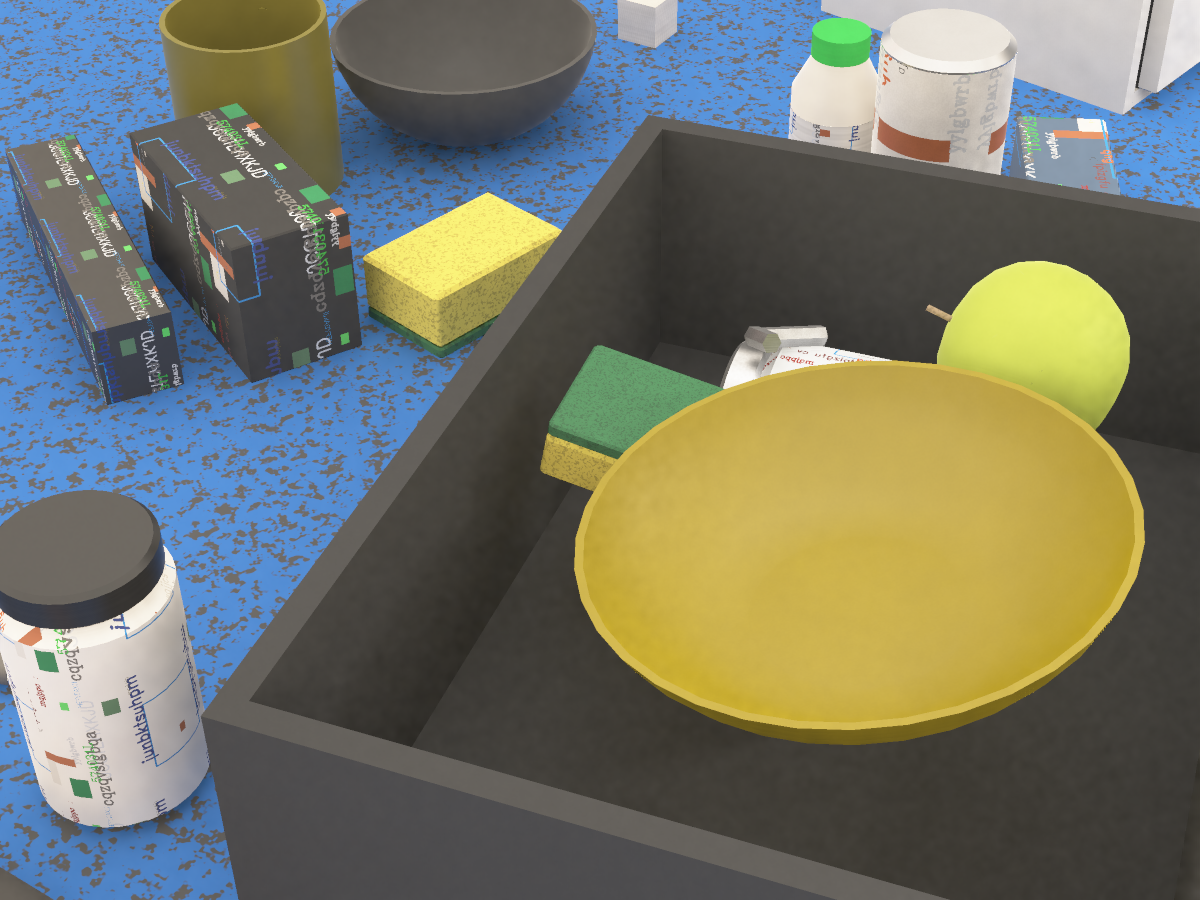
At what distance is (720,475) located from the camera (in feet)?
2.27

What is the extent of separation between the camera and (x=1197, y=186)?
1.03m

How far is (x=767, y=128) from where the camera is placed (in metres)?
1.09

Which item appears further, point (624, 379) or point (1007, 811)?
point (624, 379)

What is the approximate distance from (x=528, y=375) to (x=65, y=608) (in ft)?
0.70

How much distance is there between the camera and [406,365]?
0.91m

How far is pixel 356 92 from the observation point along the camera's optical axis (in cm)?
104.6

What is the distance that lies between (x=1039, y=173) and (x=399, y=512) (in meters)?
0.47

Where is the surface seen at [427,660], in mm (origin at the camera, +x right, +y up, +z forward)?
(-65, -79, 704)

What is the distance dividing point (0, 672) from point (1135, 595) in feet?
1.50

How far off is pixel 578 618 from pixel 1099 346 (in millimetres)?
233

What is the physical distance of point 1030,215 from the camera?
2.632ft

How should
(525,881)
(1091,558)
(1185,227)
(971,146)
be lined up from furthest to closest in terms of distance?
(971,146)
(1185,227)
(1091,558)
(525,881)

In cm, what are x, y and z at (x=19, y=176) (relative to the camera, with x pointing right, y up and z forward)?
(-30.1, 14.2, 96.9)

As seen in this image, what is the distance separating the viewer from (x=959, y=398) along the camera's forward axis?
26.90 inches

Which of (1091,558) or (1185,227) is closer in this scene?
(1091,558)

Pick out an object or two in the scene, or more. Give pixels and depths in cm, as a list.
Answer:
- hex key [785, 337]: 78.1 cm
- sponge [455, 272]: 90.5 cm

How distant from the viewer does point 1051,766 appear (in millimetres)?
697
